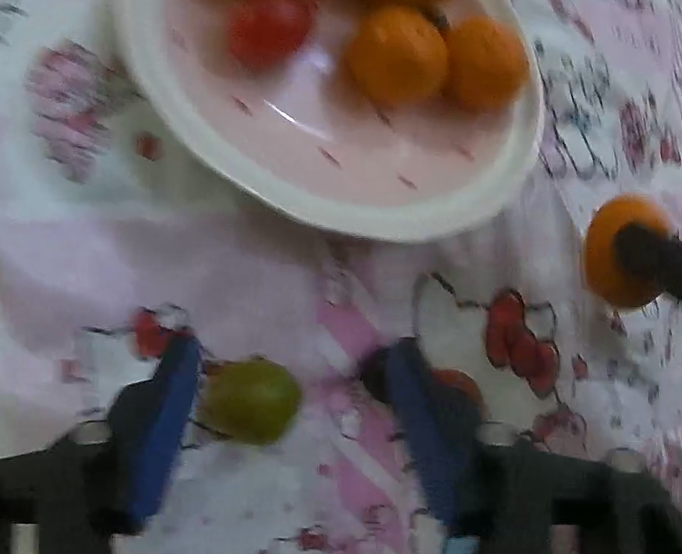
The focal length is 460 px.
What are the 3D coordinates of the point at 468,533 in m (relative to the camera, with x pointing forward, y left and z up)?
(0.068, -0.023, -0.044)

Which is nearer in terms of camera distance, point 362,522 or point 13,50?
point 13,50

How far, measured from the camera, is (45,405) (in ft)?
0.411

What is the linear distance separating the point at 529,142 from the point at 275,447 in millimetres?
169

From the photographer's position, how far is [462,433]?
0.276 ft

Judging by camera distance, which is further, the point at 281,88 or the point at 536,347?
the point at 536,347

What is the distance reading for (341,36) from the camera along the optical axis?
18.7 cm

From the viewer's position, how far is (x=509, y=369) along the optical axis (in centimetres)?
20.5

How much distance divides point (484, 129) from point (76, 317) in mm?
189

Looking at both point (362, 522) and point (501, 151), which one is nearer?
point (362, 522)

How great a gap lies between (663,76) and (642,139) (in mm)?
72

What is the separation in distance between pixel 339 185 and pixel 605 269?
0.347 feet

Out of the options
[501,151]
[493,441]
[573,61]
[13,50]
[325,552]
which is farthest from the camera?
[573,61]

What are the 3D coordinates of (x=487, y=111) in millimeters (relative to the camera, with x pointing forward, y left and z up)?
(196, -70, 75)

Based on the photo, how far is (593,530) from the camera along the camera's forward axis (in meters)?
0.065

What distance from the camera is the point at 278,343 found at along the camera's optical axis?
0.169m

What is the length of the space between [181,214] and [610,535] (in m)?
0.154

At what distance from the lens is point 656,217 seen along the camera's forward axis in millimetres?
141

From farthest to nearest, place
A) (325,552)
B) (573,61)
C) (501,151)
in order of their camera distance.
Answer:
(573,61) > (501,151) > (325,552)

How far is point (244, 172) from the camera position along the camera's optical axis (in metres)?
0.138

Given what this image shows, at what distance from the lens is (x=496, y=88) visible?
0.184 meters

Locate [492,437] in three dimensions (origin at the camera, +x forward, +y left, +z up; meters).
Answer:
(0.082, -0.030, -0.031)

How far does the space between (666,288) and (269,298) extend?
0.470 ft
